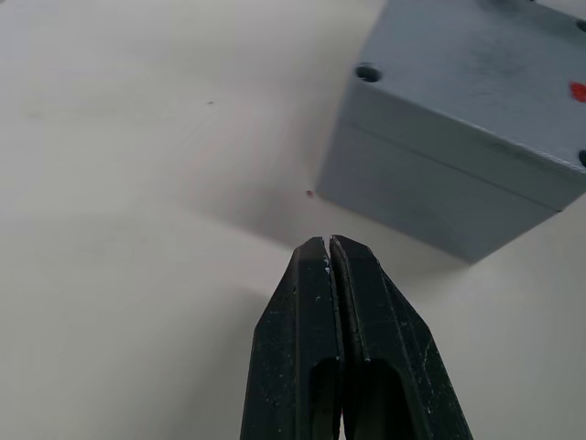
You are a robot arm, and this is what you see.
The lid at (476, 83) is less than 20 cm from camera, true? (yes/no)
Yes.
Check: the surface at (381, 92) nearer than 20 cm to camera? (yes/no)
Yes.
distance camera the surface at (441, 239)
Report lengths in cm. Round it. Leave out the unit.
13
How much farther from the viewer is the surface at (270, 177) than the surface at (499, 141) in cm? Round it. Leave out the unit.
5
